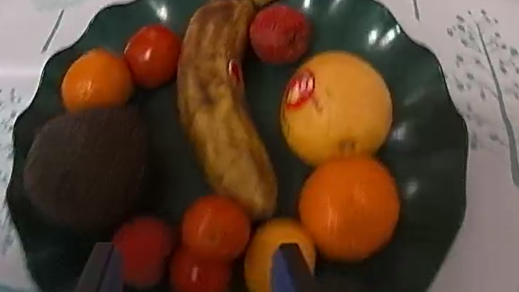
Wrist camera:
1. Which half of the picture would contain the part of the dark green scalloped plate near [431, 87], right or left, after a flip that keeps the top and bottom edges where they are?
left
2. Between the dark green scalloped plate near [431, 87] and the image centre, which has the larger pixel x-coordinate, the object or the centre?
the object
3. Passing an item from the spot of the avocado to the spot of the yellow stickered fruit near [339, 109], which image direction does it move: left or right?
right
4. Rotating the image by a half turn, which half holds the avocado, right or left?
right
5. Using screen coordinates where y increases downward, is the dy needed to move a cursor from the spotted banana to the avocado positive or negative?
positive
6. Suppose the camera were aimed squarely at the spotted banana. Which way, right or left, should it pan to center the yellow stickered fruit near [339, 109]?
right
